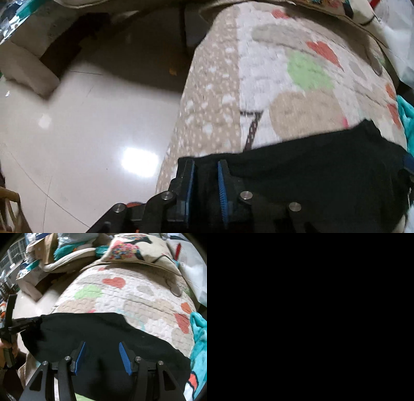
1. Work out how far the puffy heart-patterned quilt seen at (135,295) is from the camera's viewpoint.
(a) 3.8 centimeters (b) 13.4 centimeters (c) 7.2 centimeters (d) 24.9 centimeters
d
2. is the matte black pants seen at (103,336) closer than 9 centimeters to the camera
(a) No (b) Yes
a
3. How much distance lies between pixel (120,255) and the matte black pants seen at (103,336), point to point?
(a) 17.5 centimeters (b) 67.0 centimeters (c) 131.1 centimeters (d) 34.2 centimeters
d
